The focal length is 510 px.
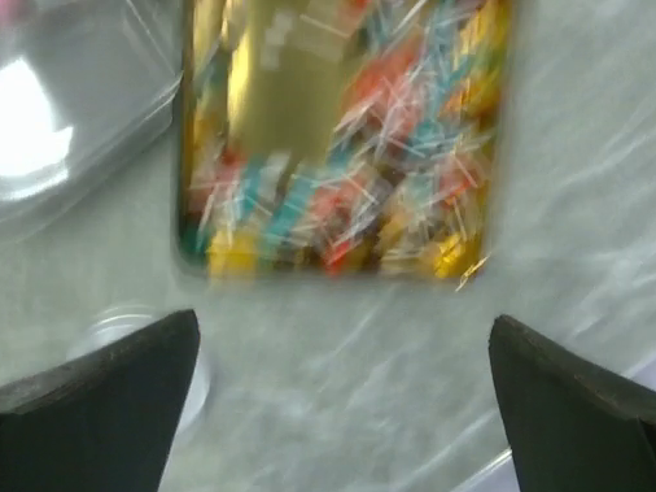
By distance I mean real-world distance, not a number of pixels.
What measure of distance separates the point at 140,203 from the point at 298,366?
0.470 feet

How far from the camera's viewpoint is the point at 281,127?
289 millimetres

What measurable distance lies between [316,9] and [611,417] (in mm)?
263

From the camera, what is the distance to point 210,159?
0.938ft

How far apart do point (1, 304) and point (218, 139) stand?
0.155m

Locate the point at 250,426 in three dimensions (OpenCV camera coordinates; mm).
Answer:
(-52, 122, 346)

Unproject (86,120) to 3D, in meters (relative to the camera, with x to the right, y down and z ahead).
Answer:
(-0.130, -0.068, 0.282)

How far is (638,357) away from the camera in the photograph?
39.6cm

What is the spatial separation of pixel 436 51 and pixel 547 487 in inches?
9.99

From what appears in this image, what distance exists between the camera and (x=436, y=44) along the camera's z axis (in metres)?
0.292

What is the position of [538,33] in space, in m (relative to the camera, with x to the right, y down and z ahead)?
(0.133, -0.134, 0.315)

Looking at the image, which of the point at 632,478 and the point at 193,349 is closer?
the point at 632,478

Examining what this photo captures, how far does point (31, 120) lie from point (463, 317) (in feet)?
0.947

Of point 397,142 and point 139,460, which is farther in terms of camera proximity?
point 397,142

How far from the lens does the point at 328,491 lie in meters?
0.370

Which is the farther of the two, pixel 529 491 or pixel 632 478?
pixel 529 491

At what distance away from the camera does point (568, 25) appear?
1.042ft

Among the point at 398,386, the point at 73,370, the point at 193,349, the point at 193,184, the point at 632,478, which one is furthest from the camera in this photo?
the point at 398,386

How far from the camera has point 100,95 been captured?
0.918 ft

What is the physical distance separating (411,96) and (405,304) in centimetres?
13.6

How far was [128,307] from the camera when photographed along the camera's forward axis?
1.019 feet

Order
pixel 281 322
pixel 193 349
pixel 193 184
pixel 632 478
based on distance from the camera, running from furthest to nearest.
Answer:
pixel 281 322
pixel 193 184
pixel 193 349
pixel 632 478

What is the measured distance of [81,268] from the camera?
0.300 meters
